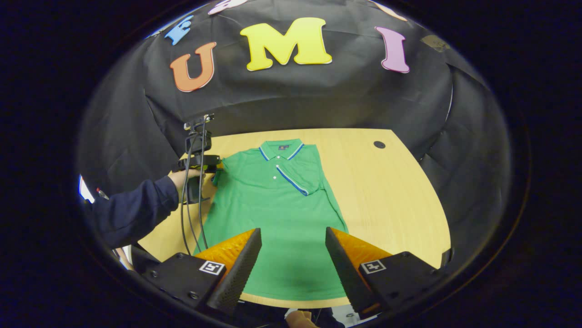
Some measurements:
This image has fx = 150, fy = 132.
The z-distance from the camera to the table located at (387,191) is 0.374 m.
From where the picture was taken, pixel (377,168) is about 0.452 m away.
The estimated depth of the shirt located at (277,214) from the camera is 0.360 m.
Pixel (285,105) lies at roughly 0.600 m from the camera.
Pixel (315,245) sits 0.286 m from the camera.
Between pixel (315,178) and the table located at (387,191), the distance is 0.233 m.
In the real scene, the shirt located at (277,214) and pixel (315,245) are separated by 0.132 m, point to point.
